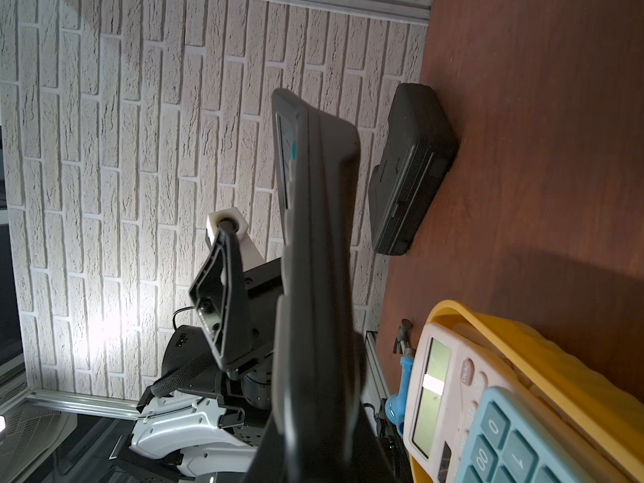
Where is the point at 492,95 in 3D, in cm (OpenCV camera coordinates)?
(18.6, -14.8, 29.4)

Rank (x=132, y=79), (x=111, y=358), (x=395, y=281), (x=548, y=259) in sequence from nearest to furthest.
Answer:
(x=548, y=259) → (x=395, y=281) → (x=132, y=79) → (x=111, y=358)

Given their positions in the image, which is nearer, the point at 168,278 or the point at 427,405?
the point at 427,405

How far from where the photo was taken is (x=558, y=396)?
12.1 cm

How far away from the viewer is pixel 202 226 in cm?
66.8

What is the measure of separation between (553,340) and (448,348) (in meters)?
0.069

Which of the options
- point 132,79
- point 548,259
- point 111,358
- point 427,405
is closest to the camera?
point 548,259

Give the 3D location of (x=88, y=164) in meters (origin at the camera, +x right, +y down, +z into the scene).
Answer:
(-0.554, -0.171, 0.636)

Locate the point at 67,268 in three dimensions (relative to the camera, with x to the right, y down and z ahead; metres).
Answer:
(-0.641, 0.064, 0.678)

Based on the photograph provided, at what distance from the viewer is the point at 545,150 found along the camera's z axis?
21.7cm

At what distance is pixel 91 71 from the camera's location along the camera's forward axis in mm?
604

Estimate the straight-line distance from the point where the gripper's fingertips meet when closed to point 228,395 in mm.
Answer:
261

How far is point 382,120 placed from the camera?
0.643 meters

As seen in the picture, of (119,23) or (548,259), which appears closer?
(548,259)

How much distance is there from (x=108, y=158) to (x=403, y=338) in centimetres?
74.4

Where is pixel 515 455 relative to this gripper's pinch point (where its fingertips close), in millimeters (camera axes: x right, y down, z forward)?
(94, 48, 38)

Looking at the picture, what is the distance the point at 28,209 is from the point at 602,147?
1.017 metres

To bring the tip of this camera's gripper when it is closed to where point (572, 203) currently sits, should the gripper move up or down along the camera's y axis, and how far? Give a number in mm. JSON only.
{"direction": "up", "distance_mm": 74}

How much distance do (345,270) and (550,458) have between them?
5.13 inches

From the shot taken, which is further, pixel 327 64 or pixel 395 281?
pixel 327 64

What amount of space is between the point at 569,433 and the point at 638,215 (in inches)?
4.61

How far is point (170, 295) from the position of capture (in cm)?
69.5

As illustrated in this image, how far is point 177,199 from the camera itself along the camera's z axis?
0.655 m

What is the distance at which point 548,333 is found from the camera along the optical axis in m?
0.198

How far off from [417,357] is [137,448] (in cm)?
42.2

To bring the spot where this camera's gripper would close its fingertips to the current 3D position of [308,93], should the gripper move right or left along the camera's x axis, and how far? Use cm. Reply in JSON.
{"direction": "left", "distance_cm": 3.1}

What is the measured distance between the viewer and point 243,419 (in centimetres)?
32.3
